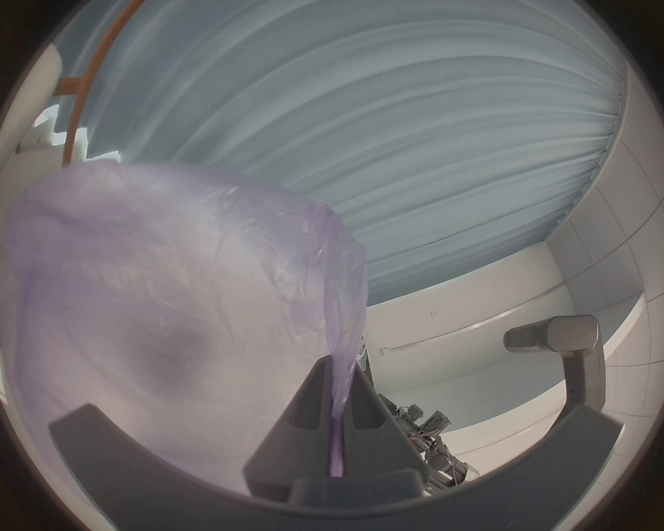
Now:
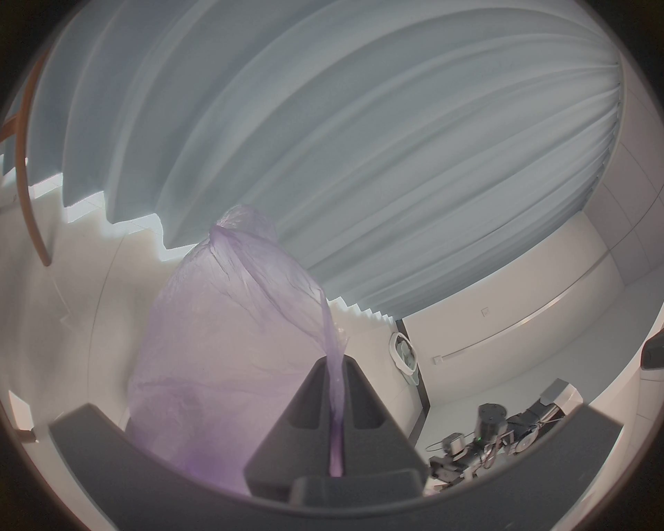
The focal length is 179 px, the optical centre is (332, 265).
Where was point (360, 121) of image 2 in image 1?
[326, 137]
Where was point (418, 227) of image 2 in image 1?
[369, 223]
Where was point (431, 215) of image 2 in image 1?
[380, 215]
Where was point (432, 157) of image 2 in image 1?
[382, 170]
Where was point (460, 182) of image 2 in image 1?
[407, 192]
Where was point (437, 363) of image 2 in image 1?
[384, 354]
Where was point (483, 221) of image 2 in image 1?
[431, 228]
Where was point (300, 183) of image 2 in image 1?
[277, 174]
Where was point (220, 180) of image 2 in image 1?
[220, 162]
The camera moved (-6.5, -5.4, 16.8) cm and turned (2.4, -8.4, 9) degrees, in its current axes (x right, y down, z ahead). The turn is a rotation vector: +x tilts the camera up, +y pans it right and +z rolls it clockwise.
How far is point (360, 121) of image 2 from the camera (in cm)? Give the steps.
In image 1: (326, 137)
Lens distortion: too large to triangulate
Estimated depth ≈ 31.6 cm
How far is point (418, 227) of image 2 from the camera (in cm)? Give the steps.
In image 1: (369, 223)
Lens distortion: too large to triangulate
Estimated depth ≈ 62.4 cm
